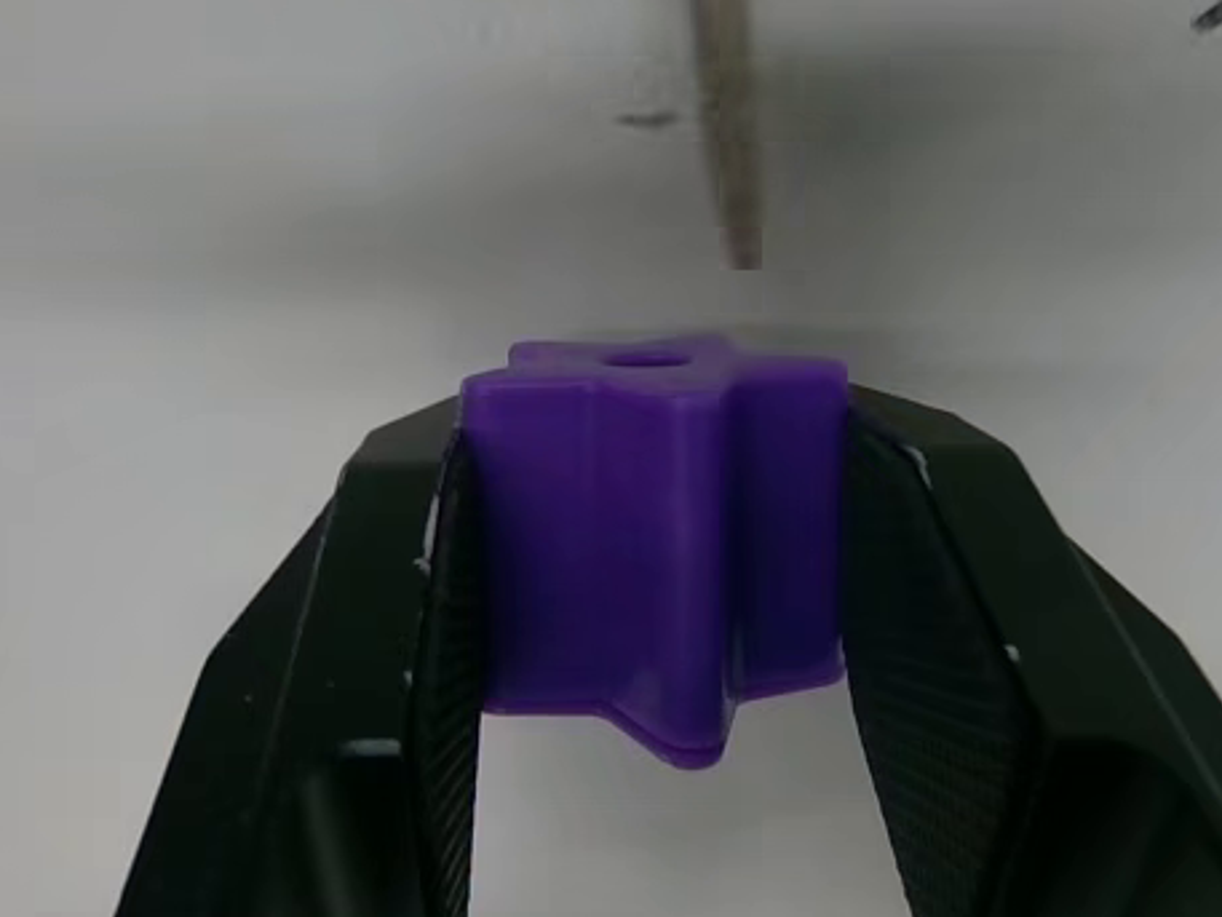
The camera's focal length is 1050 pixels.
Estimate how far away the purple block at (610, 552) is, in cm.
8.4
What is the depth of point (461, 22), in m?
0.11
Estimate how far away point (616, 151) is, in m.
0.11
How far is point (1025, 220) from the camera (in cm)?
11.0
